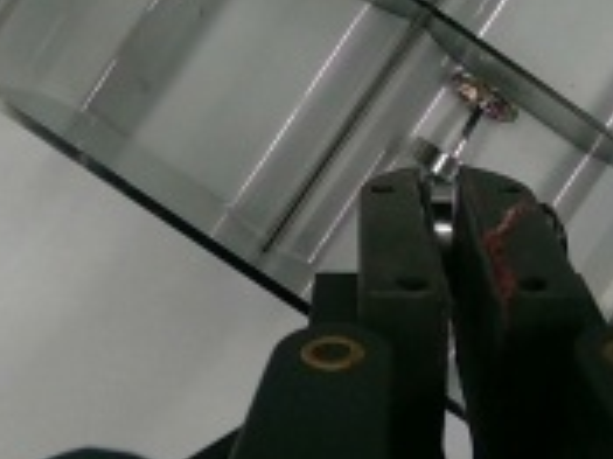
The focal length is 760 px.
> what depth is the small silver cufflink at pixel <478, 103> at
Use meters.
0.170 meters.
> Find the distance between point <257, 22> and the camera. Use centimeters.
17.4 centimeters.
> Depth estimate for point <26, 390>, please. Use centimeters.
18.4 centimeters.
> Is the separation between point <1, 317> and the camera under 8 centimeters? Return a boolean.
False
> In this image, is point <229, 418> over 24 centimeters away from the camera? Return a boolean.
False
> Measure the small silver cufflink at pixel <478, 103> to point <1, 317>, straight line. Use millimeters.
121 millimeters.
